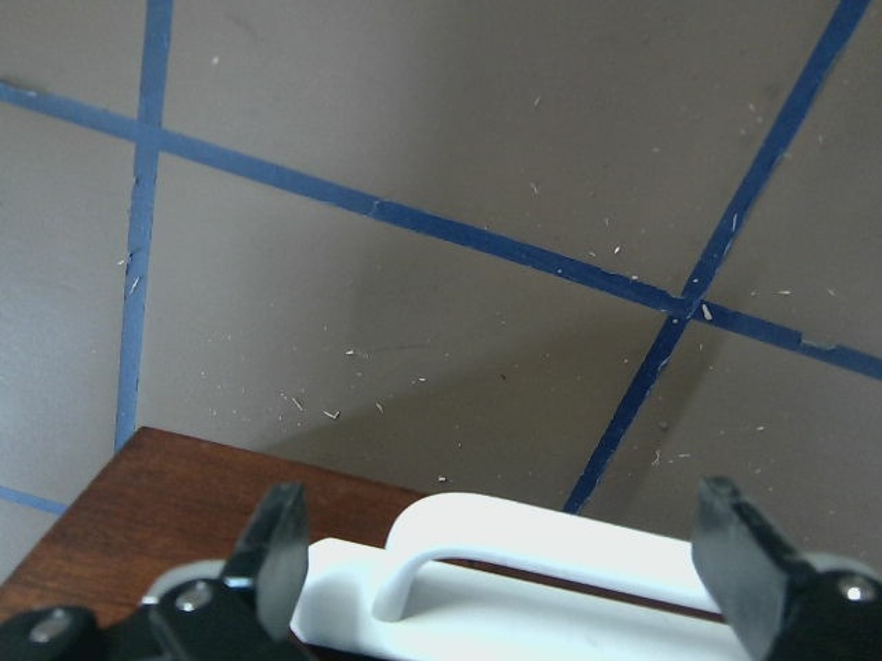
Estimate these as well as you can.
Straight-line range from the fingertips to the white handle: 1.4 cm.
